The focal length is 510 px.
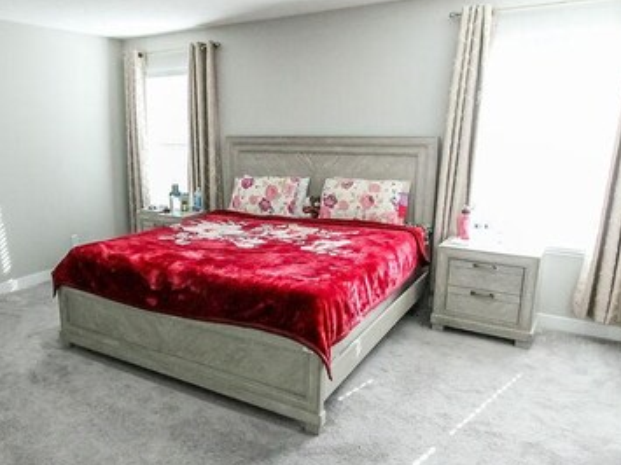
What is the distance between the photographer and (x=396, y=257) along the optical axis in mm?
3437

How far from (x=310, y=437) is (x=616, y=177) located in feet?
8.64

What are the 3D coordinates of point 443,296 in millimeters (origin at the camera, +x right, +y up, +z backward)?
(916, -462, -3870)

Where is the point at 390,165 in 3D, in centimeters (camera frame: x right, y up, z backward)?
(61, 54, -428)

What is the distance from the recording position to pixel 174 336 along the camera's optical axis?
111 inches

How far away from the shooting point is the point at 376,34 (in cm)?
423

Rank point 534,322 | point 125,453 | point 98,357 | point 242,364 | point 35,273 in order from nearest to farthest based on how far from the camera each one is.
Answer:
point 125,453
point 242,364
point 98,357
point 534,322
point 35,273

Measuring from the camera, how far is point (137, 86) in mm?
5183

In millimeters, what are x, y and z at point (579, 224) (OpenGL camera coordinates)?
(1832, 49, -3953)

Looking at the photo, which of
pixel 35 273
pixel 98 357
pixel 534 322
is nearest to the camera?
pixel 98 357

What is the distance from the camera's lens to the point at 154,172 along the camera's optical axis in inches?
218

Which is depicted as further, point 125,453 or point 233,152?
point 233,152

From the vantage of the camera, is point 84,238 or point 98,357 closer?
point 98,357

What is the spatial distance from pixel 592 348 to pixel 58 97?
15.9 ft

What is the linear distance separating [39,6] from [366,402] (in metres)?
3.64

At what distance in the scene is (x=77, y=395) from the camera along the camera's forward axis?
2676 mm

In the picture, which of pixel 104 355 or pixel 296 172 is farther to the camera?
pixel 296 172

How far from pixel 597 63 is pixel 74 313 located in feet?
12.5

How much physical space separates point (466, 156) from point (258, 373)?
2.33 meters

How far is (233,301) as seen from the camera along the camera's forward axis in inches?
103

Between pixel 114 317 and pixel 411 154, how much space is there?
2573 millimetres

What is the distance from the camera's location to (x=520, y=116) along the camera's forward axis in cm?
396

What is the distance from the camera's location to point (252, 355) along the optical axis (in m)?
2.61
